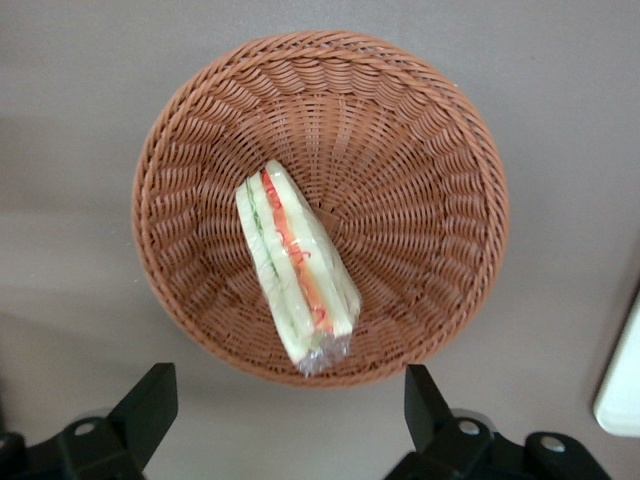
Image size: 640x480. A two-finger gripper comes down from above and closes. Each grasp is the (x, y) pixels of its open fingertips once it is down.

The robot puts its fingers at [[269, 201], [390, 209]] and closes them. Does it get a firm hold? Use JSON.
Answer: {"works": false, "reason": "misses"}

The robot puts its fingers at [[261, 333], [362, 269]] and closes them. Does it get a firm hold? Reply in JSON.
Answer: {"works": true}

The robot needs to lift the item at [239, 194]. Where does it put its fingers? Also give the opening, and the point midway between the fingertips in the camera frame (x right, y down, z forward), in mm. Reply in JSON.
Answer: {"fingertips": [[258, 318], [352, 264]], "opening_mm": 81, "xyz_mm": [-13, 33, 274]}

